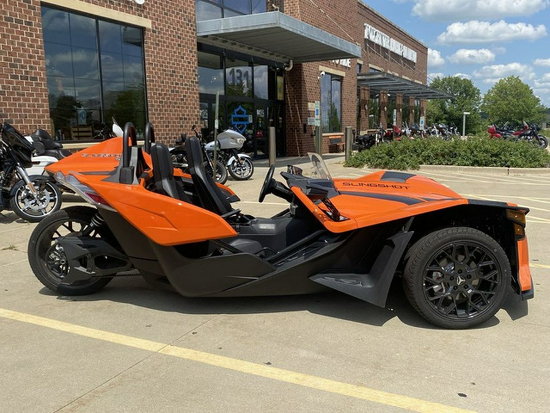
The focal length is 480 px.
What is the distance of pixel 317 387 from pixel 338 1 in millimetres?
20507

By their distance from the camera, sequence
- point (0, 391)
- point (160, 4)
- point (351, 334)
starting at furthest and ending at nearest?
point (160, 4) → point (351, 334) → point (0, 391)

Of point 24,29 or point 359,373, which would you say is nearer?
point 359,373

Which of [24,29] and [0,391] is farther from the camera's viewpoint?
[24,29]

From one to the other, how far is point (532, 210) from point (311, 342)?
5.82m

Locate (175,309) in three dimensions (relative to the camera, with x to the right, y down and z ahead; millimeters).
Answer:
(-756, 787, 3662)

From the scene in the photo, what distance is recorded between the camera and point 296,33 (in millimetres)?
12992

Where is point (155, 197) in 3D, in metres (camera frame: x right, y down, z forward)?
(-0.82, -0.06, 3.28)

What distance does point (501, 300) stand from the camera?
3188 millimetres

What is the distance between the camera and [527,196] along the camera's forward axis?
8883mm

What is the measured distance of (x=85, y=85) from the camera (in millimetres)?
10172

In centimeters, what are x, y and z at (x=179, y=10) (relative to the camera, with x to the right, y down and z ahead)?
(-241, -497, 1222)

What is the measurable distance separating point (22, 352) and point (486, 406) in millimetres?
2680

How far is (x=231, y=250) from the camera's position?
3.46 meters

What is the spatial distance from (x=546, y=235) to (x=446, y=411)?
4.28m

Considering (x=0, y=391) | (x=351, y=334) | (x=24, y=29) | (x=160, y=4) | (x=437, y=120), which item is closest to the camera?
(x=0, y=391)

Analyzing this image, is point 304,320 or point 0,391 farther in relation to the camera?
point 304,320

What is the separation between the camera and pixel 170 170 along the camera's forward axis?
3508 millimetres

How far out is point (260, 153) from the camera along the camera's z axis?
57.8ft

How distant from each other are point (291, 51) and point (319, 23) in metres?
3.73

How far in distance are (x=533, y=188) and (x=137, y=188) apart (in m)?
9.11

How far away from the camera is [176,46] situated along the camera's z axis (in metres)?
12.2

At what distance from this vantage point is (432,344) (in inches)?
120
